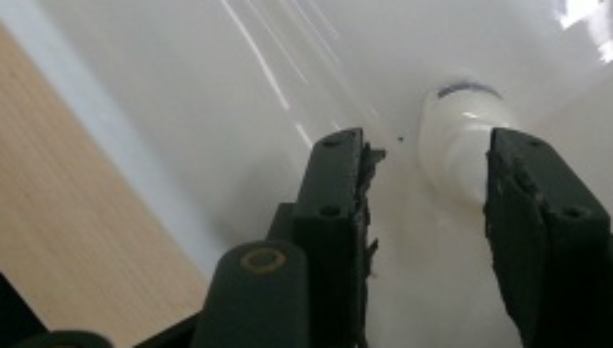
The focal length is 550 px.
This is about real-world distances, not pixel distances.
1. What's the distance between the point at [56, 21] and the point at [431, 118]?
5.9in
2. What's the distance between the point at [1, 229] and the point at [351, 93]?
6.4in
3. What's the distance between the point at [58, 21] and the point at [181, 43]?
2.0in
